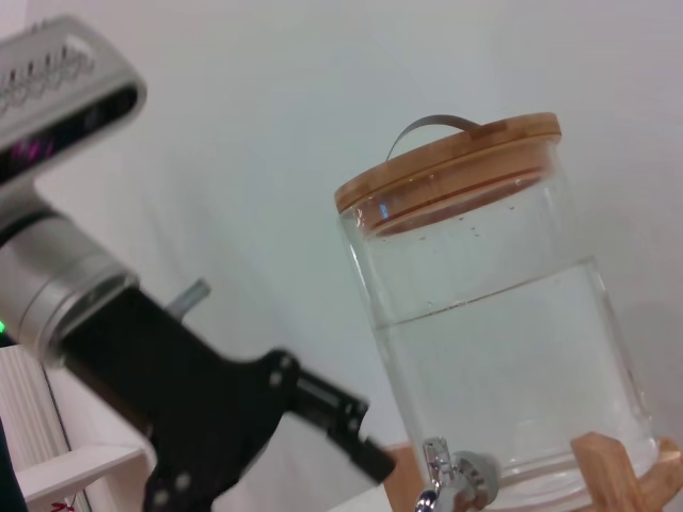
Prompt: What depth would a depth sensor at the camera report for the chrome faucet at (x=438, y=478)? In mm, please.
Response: ~369mm

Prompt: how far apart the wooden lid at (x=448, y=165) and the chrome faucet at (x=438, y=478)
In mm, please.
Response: ~176mm

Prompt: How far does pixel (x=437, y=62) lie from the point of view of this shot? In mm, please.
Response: ~613mm

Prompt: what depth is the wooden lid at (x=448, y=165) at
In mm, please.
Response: ~354mm

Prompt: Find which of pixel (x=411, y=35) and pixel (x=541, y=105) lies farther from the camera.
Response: pixel (x=411, y=35)

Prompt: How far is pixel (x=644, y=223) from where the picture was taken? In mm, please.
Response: ~486mm

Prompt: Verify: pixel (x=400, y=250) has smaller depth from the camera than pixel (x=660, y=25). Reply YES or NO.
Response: YES

